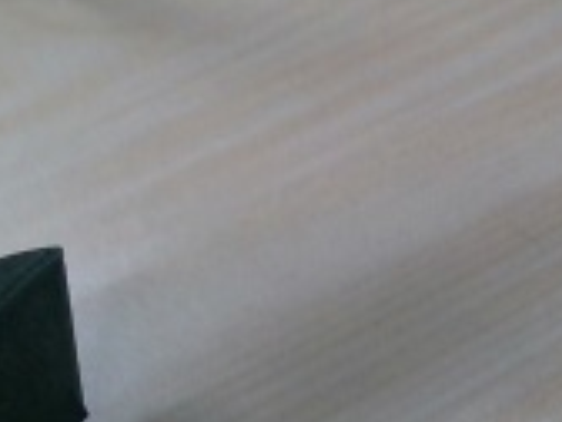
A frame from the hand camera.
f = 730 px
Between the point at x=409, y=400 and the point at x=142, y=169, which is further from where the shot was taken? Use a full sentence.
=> Looking at the point at x=142, y=169 and the point at x=409, y=400, the one further back is the point at x=142, y=169.
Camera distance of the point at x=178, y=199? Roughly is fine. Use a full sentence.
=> Relative to the camera, the point at x=178, y=199 sits at a depth of 5 in.
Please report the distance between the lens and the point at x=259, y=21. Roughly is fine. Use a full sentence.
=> From the viewpoint of this photo, the point at x=259, y=21 is 6 in away.
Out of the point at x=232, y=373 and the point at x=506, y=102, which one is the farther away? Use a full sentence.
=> Between the point at x=232, y=373 and the point at x=506, y=102, the greater distance from the camera belongs to the point at x=506, y=102.
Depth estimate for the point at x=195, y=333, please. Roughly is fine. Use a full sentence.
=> The estimated depth of the point at x=195, y=333 from the camera is 5 in.
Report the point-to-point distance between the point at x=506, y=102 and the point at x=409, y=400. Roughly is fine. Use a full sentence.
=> The real-world distance between the point at x=506, y=102 and the point at x=409, y=400 is approximately 3 in.
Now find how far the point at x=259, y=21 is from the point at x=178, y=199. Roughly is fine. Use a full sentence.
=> From the point at x=178, y=199 to the point at x=259, y=21 it is 2 in.
